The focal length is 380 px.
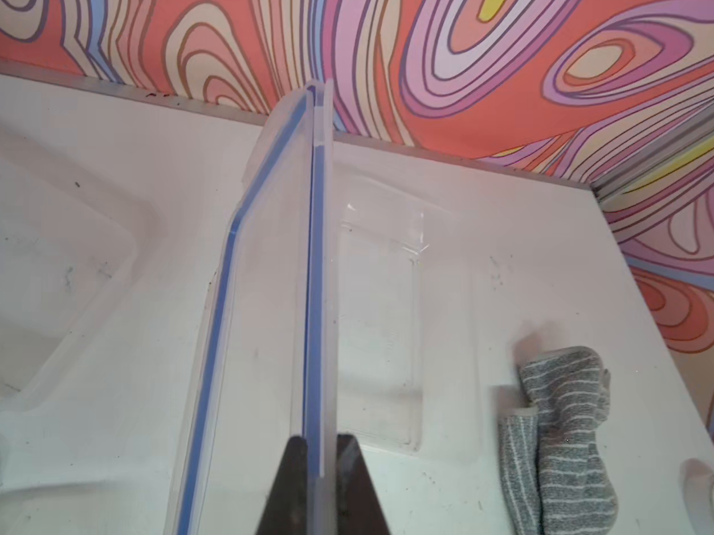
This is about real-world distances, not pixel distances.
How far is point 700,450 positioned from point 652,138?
0.456 metres

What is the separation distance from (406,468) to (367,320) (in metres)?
0.135

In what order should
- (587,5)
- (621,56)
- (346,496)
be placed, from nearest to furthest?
(346,496), (587,5), (621,56)

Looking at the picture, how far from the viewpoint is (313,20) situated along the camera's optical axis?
40.8 cm

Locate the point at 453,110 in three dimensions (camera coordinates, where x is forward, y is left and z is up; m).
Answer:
(0.563, -0.137, 0.215)

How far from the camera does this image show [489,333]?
495 mm

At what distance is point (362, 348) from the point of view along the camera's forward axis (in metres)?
0.403

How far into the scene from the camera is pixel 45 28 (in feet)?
1.136

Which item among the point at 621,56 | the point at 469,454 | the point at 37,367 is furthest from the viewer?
the point at 621,56

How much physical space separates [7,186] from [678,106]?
89.4cm

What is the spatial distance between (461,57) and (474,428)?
0.415 metres

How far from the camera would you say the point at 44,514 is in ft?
0.796

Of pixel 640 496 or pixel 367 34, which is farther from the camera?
pixel 640 496

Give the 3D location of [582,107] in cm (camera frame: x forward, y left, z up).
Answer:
(61.1, -33.9, 23.0)

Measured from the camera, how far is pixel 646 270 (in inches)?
28.99

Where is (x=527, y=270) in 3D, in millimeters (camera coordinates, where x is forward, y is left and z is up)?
(578, -239, -2)

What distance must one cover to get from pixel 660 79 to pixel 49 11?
0.777 m

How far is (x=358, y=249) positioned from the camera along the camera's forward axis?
0.454m

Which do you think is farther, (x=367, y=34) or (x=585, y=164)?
(x=585, y=164)

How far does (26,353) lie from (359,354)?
0.285 metres

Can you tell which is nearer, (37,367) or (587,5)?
(37,367)

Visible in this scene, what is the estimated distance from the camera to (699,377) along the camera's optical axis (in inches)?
26.24

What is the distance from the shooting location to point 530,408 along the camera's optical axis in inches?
17.25
